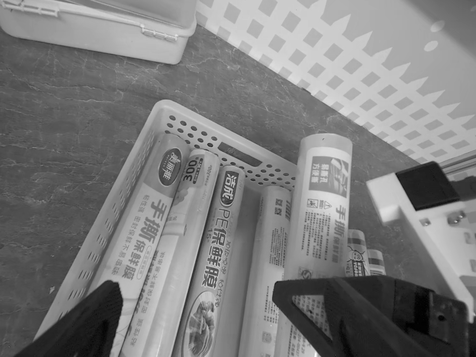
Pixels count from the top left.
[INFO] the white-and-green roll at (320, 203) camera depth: 18 centimetres
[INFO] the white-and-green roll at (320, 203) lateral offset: Right by 8 centimetres
